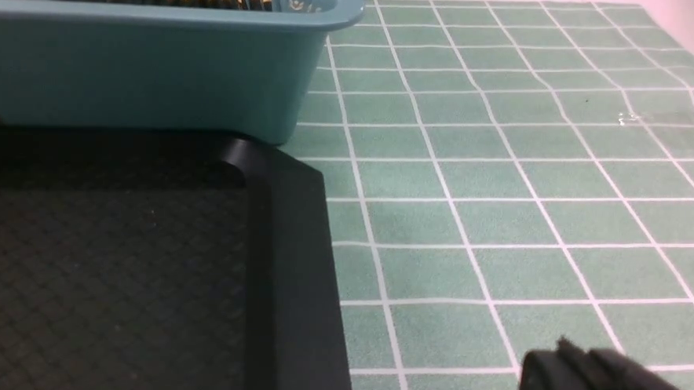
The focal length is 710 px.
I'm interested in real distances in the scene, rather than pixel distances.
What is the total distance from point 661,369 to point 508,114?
21.4 cm

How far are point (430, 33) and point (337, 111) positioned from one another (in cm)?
15.1

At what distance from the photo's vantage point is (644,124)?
0.48m

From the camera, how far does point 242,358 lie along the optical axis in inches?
11.27

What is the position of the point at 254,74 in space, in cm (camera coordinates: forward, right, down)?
(38.0, -4.9, -6.4)

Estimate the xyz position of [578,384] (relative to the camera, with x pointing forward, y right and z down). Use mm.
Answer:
(98, 31, 26)

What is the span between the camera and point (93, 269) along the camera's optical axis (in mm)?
320

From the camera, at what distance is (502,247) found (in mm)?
362

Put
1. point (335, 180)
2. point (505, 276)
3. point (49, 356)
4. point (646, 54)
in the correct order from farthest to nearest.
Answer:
point (646, 54) > point (335, 180) > point (505, 276) > point (49, 356)

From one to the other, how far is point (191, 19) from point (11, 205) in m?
0.13

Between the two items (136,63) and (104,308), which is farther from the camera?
(136,63)

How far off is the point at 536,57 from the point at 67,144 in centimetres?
34.6

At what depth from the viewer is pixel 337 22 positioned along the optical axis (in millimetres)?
355

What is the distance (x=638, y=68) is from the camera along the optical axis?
545mm

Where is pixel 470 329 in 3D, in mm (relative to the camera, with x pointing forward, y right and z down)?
(313, 54, 59)

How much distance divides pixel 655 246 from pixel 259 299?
0.20 metres

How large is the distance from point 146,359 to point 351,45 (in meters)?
0.33

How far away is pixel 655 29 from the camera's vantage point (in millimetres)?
610

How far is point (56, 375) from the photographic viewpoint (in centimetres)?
27.0

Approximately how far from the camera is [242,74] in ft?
1.24

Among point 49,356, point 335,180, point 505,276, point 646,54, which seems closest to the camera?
point 49,356

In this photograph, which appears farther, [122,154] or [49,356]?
[122,154]
